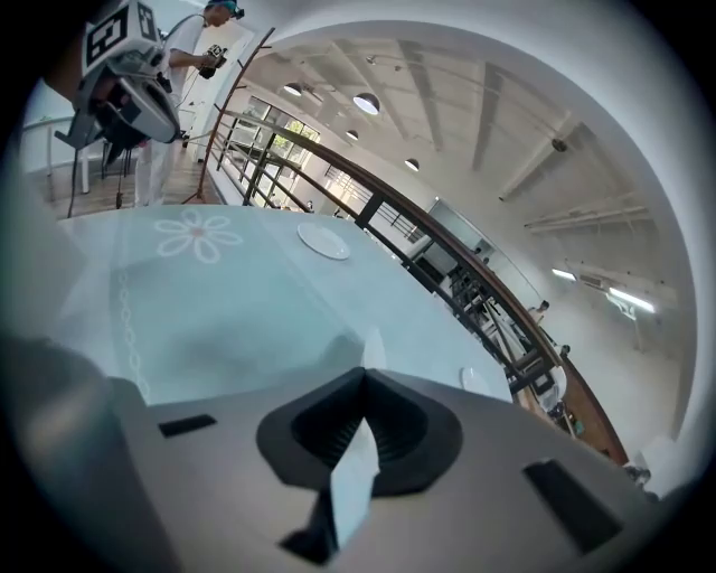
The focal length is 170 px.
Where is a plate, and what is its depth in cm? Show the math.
Position in the image: (326, 242)
Edges: (297, 225), (348, 257)
Size in the image = sqrt((348 - 297)^2 + (257 - 225)^2) = 60 px
True size ≈ 16.0 cm
Distance = focal length * true size / size in the image = 170 * 16.0 / 60 = 45.3 cm
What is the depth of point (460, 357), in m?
0.435
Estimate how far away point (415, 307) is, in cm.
49.3
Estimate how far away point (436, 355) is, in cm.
37.3
